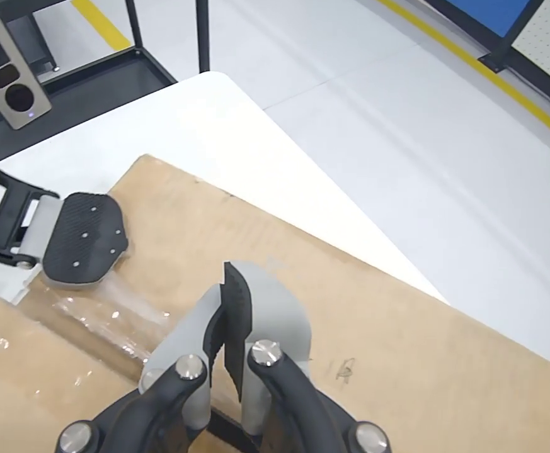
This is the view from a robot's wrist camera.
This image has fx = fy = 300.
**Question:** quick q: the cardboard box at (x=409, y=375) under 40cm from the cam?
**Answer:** Yes

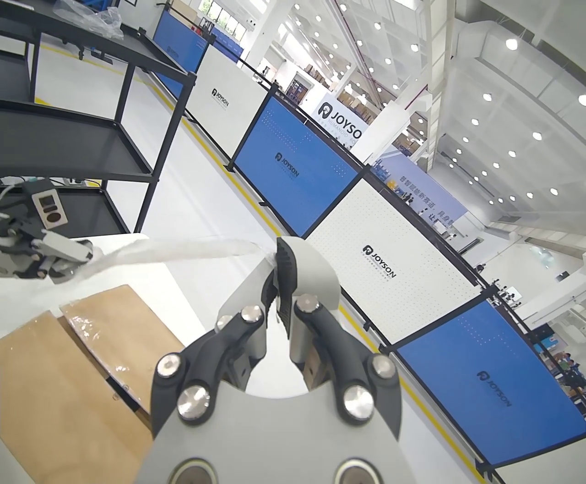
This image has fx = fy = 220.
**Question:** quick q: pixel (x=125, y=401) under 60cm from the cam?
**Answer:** Yes

